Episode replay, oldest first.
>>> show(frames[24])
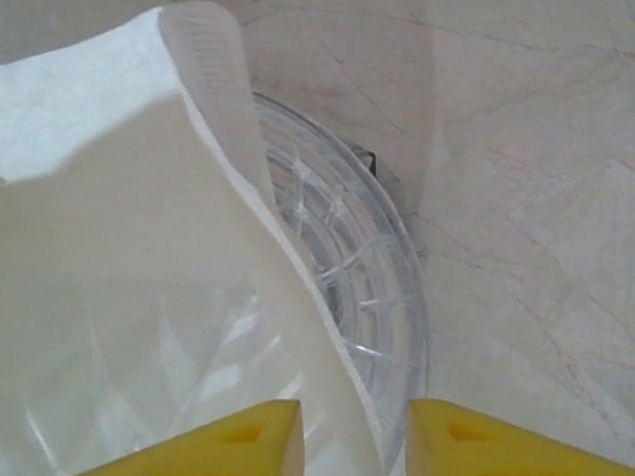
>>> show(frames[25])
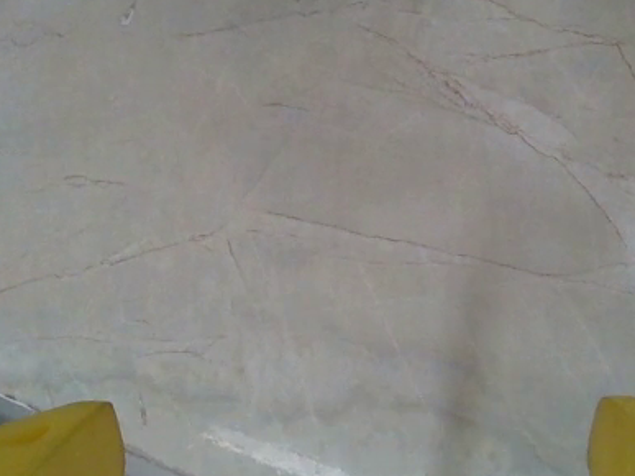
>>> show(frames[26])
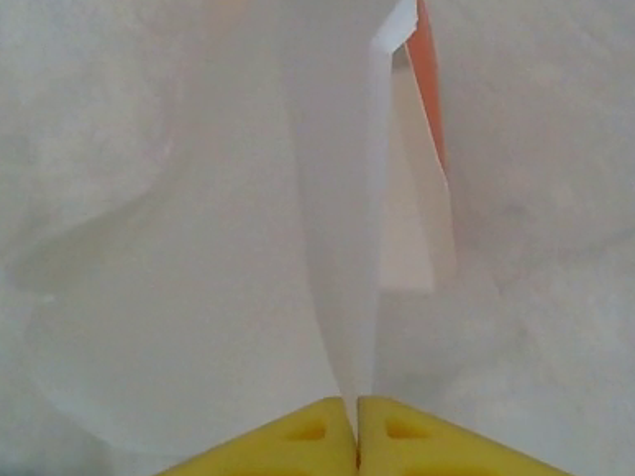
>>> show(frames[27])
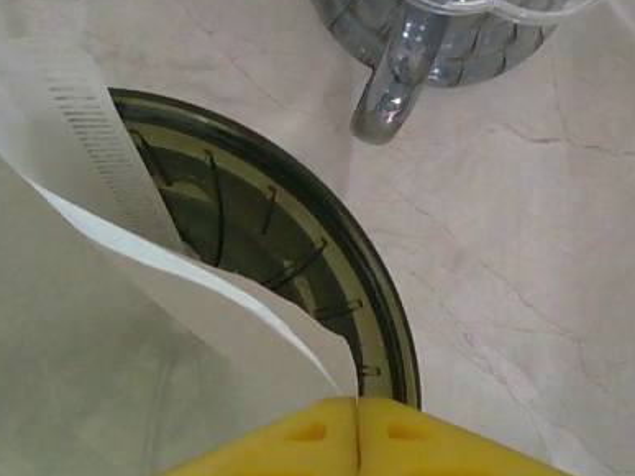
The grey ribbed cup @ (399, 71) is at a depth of 187 mm.
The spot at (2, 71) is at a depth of 87 mm.
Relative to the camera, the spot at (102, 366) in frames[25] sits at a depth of 248 mm.
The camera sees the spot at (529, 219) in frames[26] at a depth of 278 mm.
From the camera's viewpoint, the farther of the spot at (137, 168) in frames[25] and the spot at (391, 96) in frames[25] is the spot at (137, 168) in frames[25].
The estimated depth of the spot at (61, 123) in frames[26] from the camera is 313 mm.
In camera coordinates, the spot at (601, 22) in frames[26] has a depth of 296 mm.
